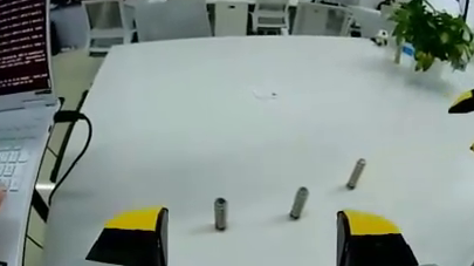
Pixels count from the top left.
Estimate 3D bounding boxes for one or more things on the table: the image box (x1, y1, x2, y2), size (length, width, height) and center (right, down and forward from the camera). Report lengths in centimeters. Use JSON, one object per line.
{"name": "metal cylinder", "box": [214, 198, 227, 231], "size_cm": [1.5, 1.0, 5.4], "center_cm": [-2.1, 10.6, 29.6]}

